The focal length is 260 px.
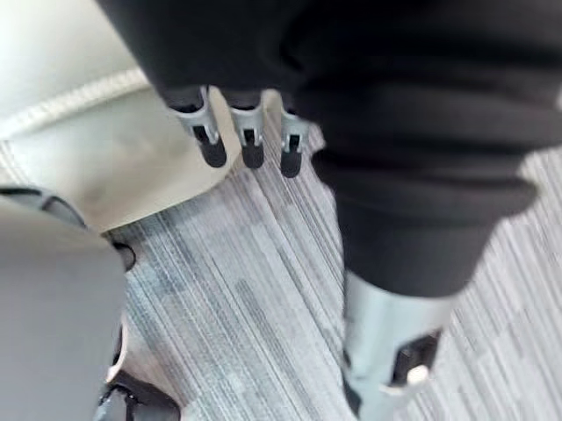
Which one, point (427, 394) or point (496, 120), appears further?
point (427, 394)

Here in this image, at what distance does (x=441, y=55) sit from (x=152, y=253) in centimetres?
55.3

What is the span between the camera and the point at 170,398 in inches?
20.01

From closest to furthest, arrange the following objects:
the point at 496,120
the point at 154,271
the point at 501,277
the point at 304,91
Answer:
the point at 496,120, the point at 304,91, the point at 154,271, the point at 501,277

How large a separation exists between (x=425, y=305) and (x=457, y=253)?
2.5 centimetres

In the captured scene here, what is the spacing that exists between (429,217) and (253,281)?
0.526 m

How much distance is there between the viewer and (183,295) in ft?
1.752

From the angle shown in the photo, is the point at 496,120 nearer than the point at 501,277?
Yes

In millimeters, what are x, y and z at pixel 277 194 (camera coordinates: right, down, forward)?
(-23, -57, 635)

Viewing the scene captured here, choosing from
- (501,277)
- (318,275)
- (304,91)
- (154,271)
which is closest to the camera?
(304,91)

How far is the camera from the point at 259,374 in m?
0.572

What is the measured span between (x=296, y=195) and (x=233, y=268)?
0.760 ft

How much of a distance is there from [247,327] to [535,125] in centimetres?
58.1

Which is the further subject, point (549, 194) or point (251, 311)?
point (549, 194)

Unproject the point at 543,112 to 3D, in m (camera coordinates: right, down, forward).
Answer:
(0.082, -0.033, 0.083)

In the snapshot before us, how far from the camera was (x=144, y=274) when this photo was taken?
1.684 feet

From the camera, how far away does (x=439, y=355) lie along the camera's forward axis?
2.441ft

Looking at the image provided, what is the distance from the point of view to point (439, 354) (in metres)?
0.744

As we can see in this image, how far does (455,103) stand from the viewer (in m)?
0.086

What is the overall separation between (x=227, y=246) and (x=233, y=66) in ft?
1.610

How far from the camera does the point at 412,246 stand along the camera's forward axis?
107 millimetres

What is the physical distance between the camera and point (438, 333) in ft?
0.383

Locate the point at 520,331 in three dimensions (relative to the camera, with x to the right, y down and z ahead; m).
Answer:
(0.776, 0.380, 0.877)
